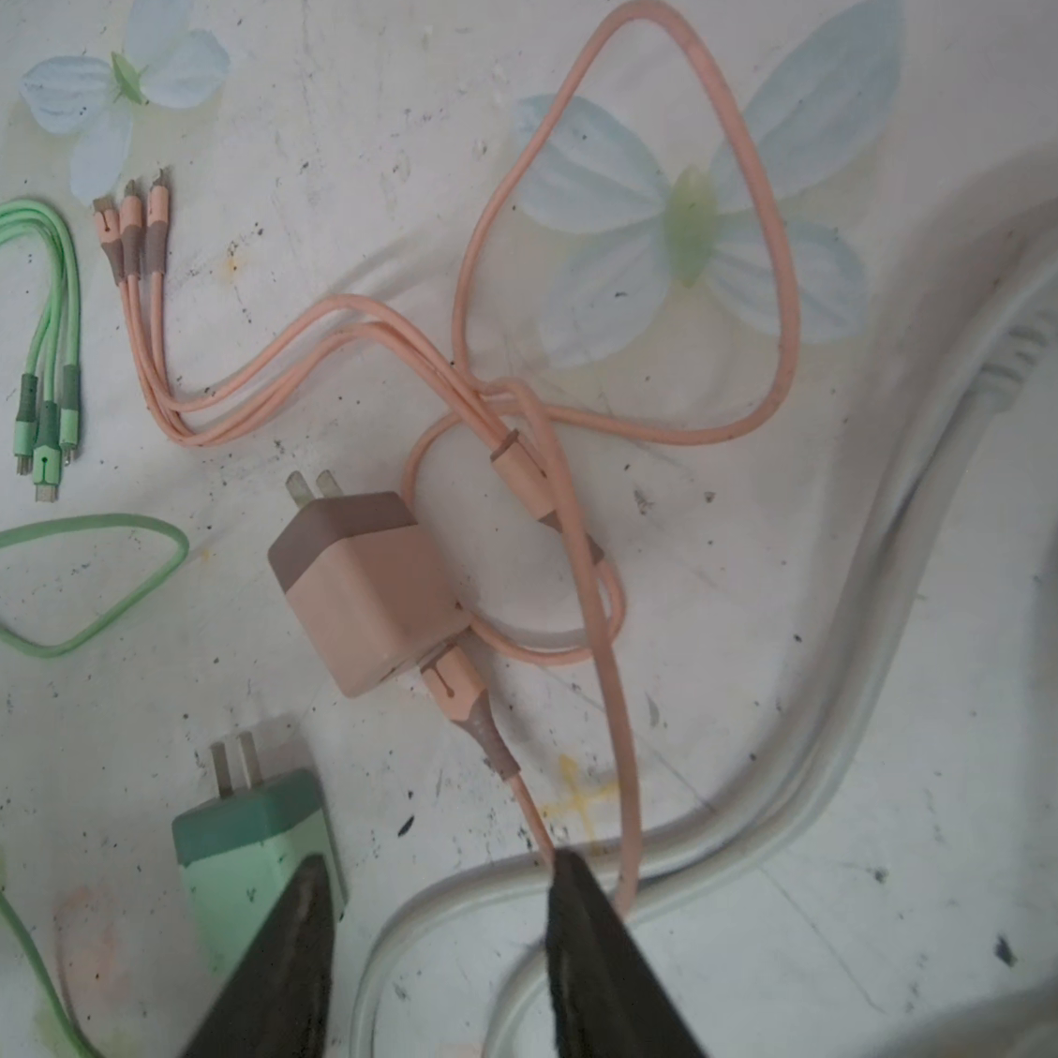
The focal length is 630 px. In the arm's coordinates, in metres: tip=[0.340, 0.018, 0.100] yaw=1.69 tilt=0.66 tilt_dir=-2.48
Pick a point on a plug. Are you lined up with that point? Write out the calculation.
Plug: at (360, 572)
Spot straight below the gripper: (566, 740)
Error right in the picture ≈ -0.044 m
Error up in the picture ≈ 0.045 m
Picture right, in the arm's axes = (cos(yaw), sin(yaw)) = (cos(1.69), sin(1.69)) = (-0.119, 0.993)
Picture up, in the arm's axes = (-sin(yaw), cos(yaw)) = (-0.993, -0.119)
Move = error right · picture right + error up · picture up = -0.044 · (-0.119, 0.993) + 0.045 · (-0.993, -0.119) = (-0.039, -0.049) m
Goal = tip + move = (0.340, 0.018) + (-0.039, -0.049) = (0.301, -0.031) m
Length of the move = √((-0.039)² + (-0.049)²) = 0.063 m
Lined up (within 0.02 m)? 0.063 ≥ 0.02, so no
